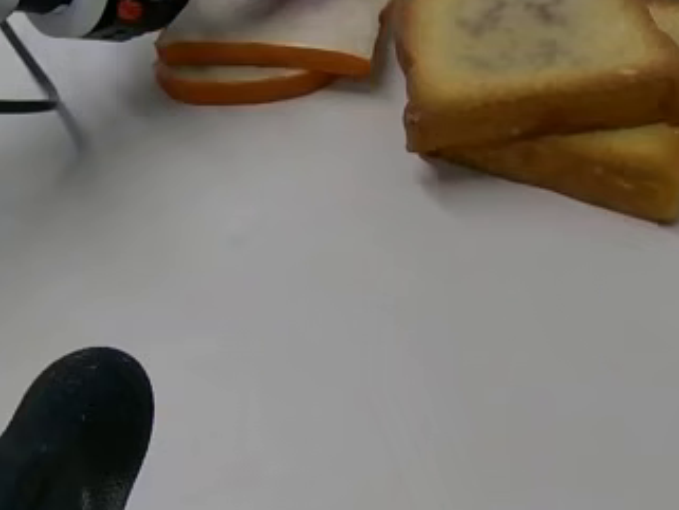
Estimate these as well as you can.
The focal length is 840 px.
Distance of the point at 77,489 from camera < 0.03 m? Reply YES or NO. NO
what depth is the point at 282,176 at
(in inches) 14.4 in
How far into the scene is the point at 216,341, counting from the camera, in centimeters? 29.7 cm
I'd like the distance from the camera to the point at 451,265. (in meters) 0.314 m
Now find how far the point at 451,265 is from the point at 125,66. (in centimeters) 22.7 cm
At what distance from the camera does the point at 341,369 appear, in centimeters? 28.0 cm
